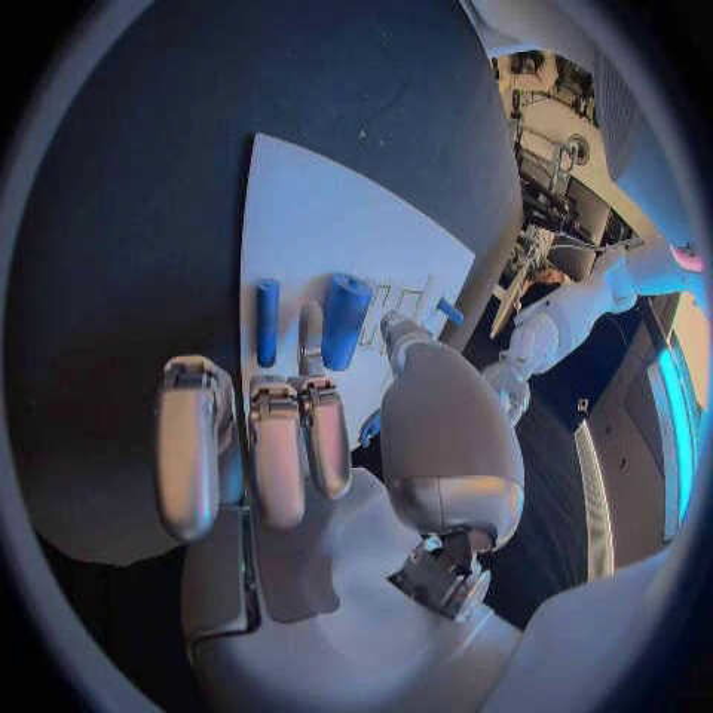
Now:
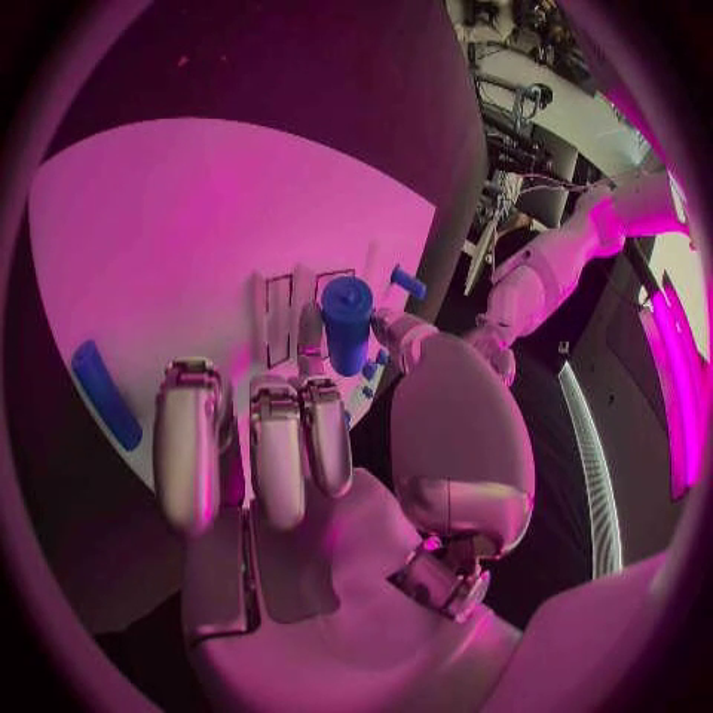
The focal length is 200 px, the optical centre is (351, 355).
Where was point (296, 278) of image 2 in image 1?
[387, 287]
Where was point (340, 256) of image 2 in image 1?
[410, 280]
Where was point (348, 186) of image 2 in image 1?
[422, 233]
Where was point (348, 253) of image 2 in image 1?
[414, 279]
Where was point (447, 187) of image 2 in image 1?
[485, 238]
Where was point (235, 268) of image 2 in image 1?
[357, 269]
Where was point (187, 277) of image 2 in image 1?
[333, 264]
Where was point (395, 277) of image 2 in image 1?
[441, 304]
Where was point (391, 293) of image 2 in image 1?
[434, 317]
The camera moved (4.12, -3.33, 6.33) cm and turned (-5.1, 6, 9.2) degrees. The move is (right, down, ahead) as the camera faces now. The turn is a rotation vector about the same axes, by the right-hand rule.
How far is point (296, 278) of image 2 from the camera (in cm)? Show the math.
Match in image 1: (387, 287)
Lens distortion: too large to triangulate
Depth by eye ~ 12.3 cm
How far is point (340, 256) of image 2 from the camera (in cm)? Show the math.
Match in image 1: (410, 280)
Lens distortion: too large to triangulate
Depth by eye ~ 15.8 cm
